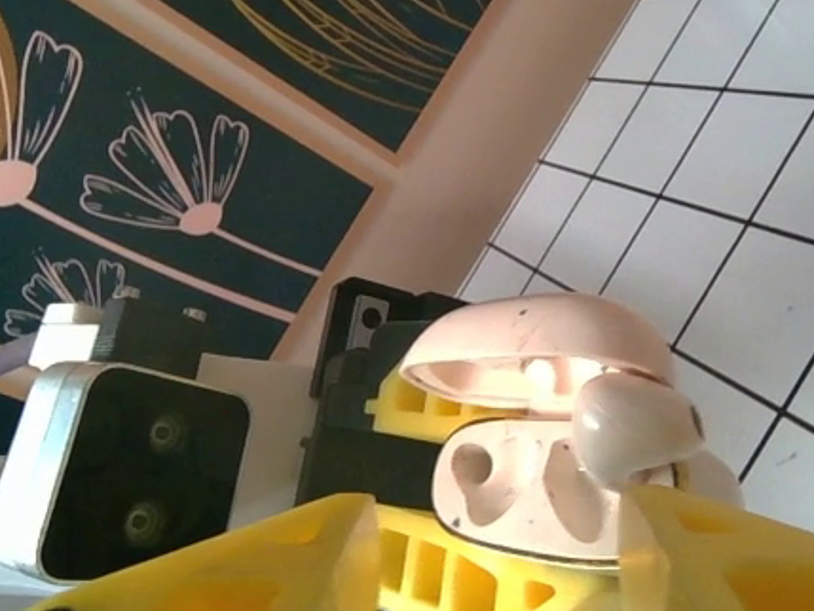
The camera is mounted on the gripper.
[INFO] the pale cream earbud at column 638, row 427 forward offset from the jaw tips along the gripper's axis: 1.4 centimetres
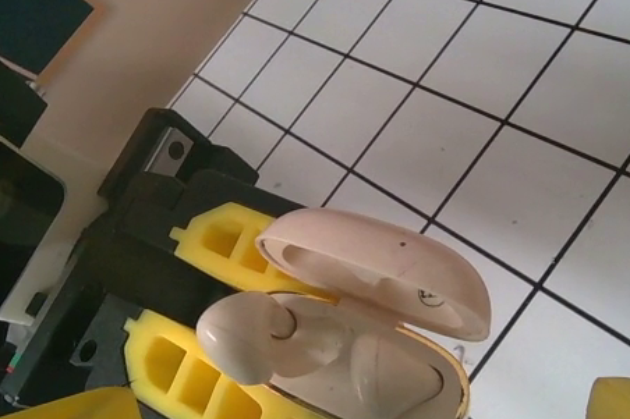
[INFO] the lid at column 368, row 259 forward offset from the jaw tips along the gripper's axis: 2.5 centimetres
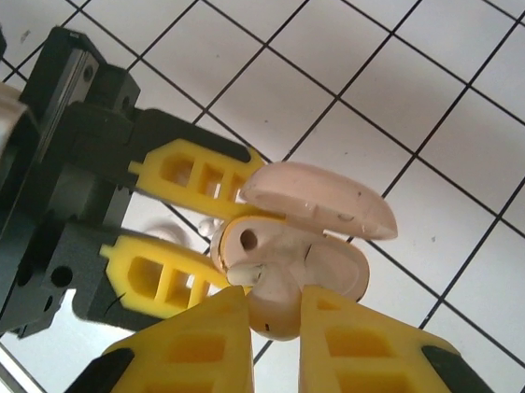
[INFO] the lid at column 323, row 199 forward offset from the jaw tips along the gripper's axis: 1.5 centimetres
